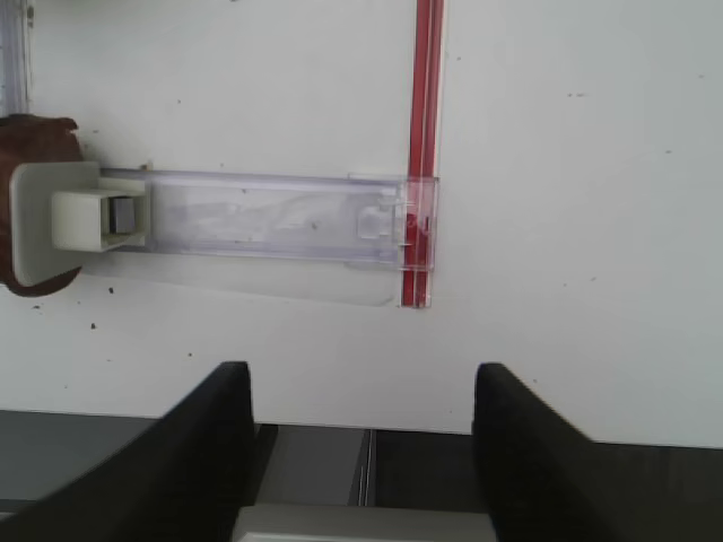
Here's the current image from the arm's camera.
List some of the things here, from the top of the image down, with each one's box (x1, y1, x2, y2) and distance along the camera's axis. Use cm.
- red strip: [402, 0, 444, 308]; 22.5 cm
- brown object: [0, 115, 82, 297]; 17.4 cm
- clear plastic tray: [103, 169, 437, 271]; 22.7 cm
- white plastic block: [51, 189, 139, 252]; 18.6 cm

